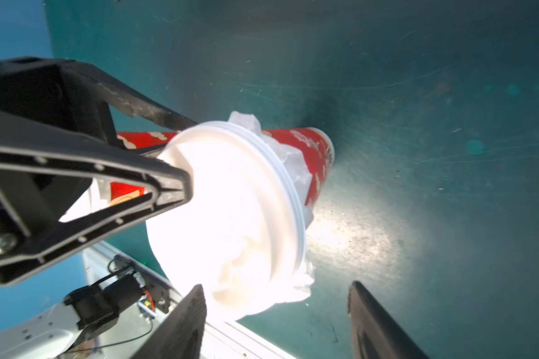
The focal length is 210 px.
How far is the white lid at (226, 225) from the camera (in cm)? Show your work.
Physical span ≈ 9.1 cm
Endpoints: (182, 132), (266, 308)
Span in pixels = sqrt((266 - 182)^2 + (308 - 132)^2) = 195 px
Depth = focal length * physical span / span in pixels = 210 * 9.1 / 195 = 9.8 cm
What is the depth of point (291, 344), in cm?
33.3
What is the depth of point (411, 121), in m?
0.20
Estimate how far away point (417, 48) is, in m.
0.19
